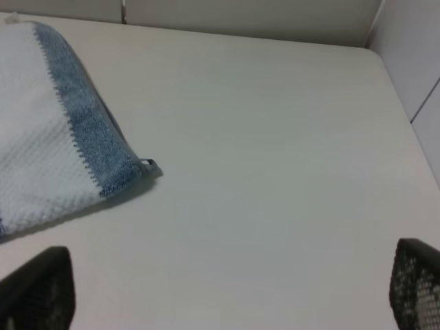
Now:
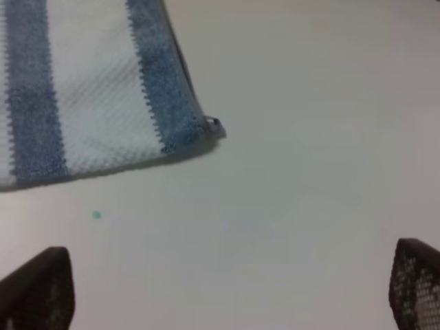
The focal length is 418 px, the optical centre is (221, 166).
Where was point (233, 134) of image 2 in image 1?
[169, 172]
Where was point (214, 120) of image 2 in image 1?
[149, 161]
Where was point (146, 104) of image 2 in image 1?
[80, 156]
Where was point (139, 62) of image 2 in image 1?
[69, 122]
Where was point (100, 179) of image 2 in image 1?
[38, 231]
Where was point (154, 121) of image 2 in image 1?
[89, 170]
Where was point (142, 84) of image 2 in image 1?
[74, 140]
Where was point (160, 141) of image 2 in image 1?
[97, 185]
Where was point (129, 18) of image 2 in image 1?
[55, 88]
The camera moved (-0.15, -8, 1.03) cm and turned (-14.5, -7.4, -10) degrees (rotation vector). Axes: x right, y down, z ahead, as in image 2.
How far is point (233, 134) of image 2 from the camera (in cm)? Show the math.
Same point in image 1: (169, 172)
Lens distortion: small
Without the rotation = (169, 172) rotated by (14.5, 7.4, 10) degrees = (232, 60)
Shift in y = 60 - 134 = -74 px
Pixels from centre = 60 - 166 = -106 px
Depth = (focal length * move down - pixels from centre * move ahead) / shift = (418 * (-8) - (-106) * 1.03) / (-74) = (-3344 - (-109.18)) / (-74) = -3234.82 / (-74) = 43.7 cm
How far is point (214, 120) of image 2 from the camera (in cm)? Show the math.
Same point in image 1: (149, 161)
Lens distortion: small
Without the rotation = (149, 161) rotated by (14.5, 7.4, 10) degrees = (213, 46)
Shift in y = 46 - 120 = -74 px
Pixels from centre = 46 - 166 = -120 px
Depth = (focal length * move down - pixels from centre * move ahead) / shift = (418 * (-8) - (-120) * 1.03) / (-74) = (-3344 - (-123.6)) / (-74) = -3220.4 / (-74) = 43.5 cm
